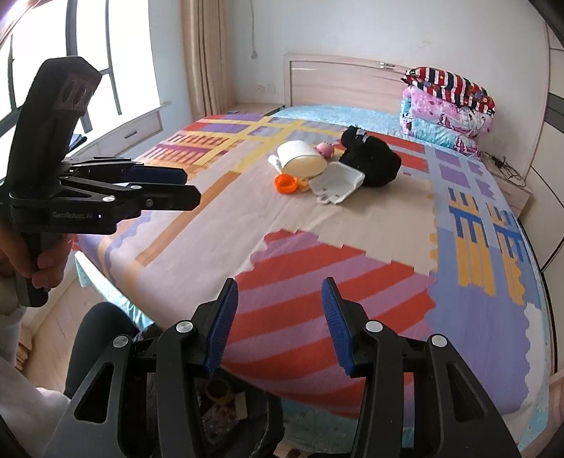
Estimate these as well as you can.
Prompt: camera to the spot at [265, 175] distance pls
In centimeters, please. Roughly is fine. Use a full sentence.
Response: Looking through the camera, the spot at [265, 175] is about 33 cm away.

Prompt: How far off is the spot at [456, 187] from whoever took this picture? In centimeters, please. Roughly is fine. Use a full sentence.
Response: Along the camera's viewing axis, the spot at [456, 187] is 30 cm out.

Prompt: How much farther away does the spot at [155, 275] sit than the spot at [393, 338]? In centimeters, please. Roughly is fine. Use a full sentence.
Response: From the camera, the spot at [155, 275] is more distant than the spot at [393, 338] by 14 cm.

Prompt: From the camera, how far is the spot at [305, 358]? In centimeters, please. Roughly is fine. Use a full sentence.
Response: Relative to the camera, the spot at [305, 358] sits at a depth of 15 cm.

Prompt: What is the distance between the spot at [254, 264] and the spot at [265, 175], measured point to point? In centimeters, please. Roughly is fine. Use a full sentence.
Response: The vector from the spot at [254, 264] to the spot at [265, 175] has a length of 16 cm.

Prompt: Could you check which is nearer to the camera, the spot at [326, 292] or the spot at [254, 264]? Use a full sentence.
Response: In the comparison between the spot at [326, 292] and the spot at [254, 264], the closer to the camera is the spot at [326, 292].

